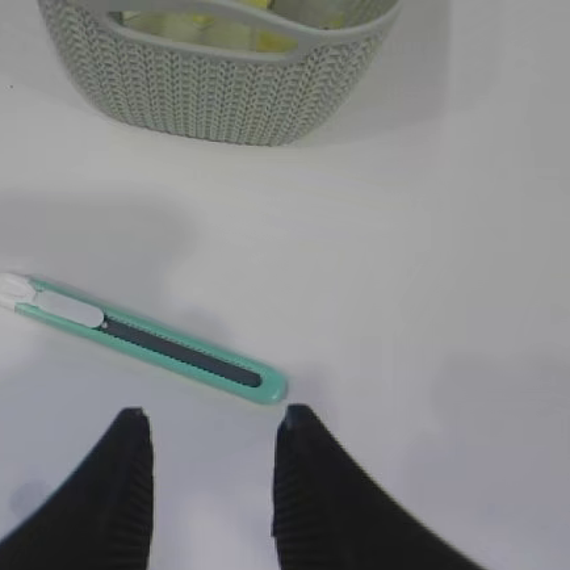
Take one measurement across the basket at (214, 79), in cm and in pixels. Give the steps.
True size ≈ 12.6 cm
Edges: (68, 73), (363, 73)
Apparent size = 363 - 68 = 295 px
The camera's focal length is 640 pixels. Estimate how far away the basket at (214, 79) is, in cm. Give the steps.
Depth = focal length · true size / apparent size = 640 · 12.6 / 295 = 27.3 cm
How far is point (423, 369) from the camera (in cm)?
27.9
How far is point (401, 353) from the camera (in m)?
0.281
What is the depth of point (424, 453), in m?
0.266
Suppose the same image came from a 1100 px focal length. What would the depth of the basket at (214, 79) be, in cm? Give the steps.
Depth = focal length · true size / apparent size = 1100 · 12.6 / 295 = 47.0 cm
